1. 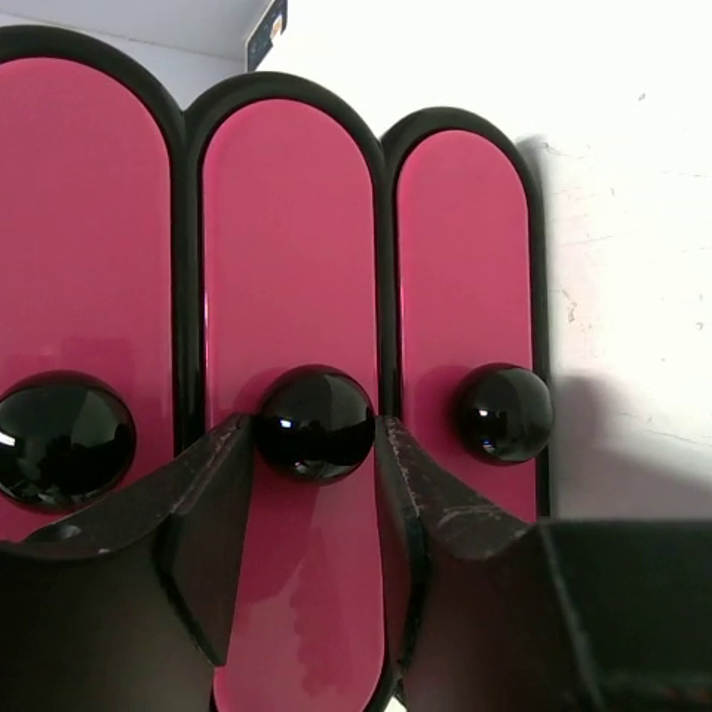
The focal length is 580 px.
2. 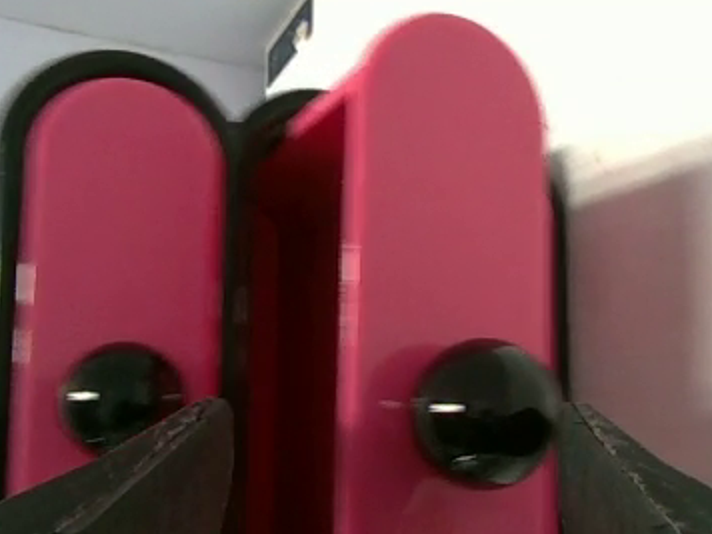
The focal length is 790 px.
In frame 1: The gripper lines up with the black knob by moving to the left.
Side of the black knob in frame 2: right.
